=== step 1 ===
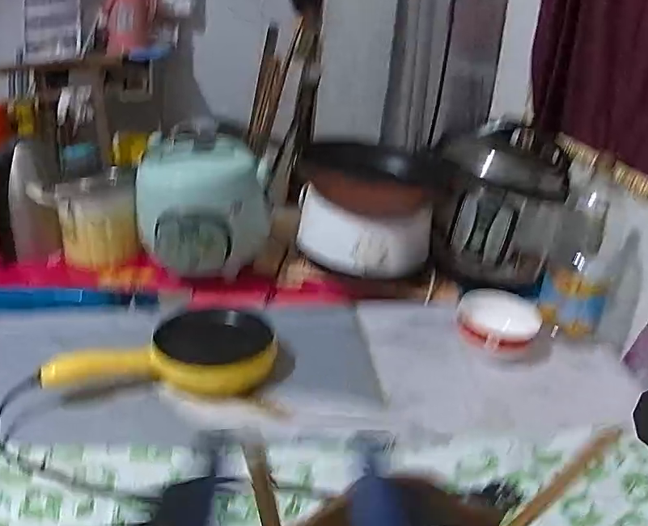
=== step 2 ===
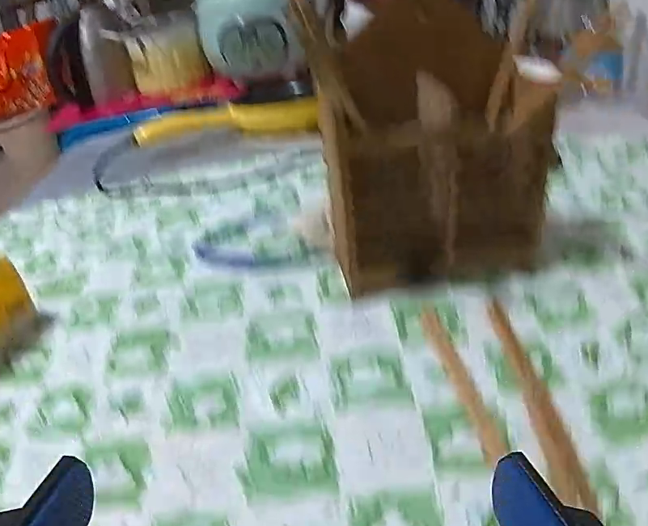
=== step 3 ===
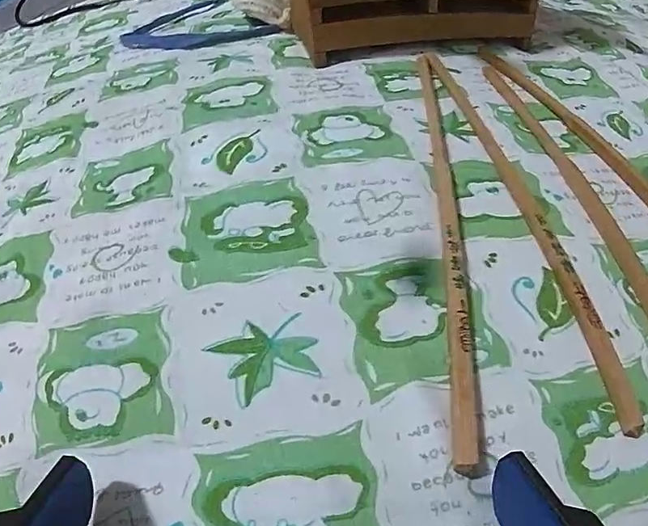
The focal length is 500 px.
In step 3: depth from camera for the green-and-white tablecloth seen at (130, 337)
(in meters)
Looks like 0.140 m.
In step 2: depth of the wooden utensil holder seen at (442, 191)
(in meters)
It's about 0.303 m away.
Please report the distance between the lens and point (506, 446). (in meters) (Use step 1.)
Maybe 0.474 m.
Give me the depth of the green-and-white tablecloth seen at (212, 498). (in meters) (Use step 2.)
The depth is 0.212 m.
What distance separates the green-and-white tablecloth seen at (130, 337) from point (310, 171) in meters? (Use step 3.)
Close to 0.091 m.
